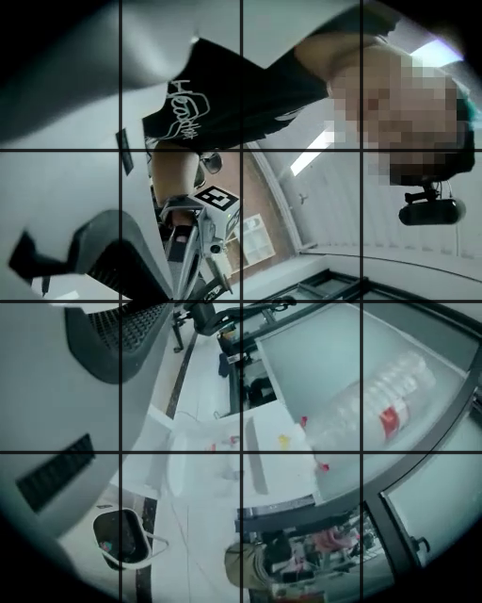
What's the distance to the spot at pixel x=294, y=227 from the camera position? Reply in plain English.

The depth of the spot at pixel x=294, y=227 is 9.6 feet.

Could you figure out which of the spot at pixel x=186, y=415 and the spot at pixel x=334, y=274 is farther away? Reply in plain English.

Of the spot at pixel x=186, y=415 and the spot at pixel x=334, y=274, the camera is farther from the spot at pixel x=334, y=274.

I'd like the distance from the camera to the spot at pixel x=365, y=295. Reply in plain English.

The spot at pixel x=365, y=295 lies at roughly 5.4 feet from the camera.

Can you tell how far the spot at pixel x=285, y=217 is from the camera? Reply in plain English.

The range from the camera to the spot at pixel x=285, y=217 is 9.7 feet.

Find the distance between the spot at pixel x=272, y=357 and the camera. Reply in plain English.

The spot at pixel x=272, y=357 appears at a camera distance of 4.8 feet.

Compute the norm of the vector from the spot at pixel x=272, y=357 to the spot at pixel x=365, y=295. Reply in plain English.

The estimated distance from the spot at pixel x=365, y=295 to the spot at pixel x=272, y=357 is 5.2 feet.

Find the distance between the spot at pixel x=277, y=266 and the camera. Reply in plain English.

The spot at pixel x=277, y=266 has a depth from the camera of 10.8 feet.

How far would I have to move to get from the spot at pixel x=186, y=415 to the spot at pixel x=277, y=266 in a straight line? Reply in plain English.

The segment joining the spot at pixel x=186, y=415 and the spot at pixel x=277, y=266 has a length of 10.6 feet.

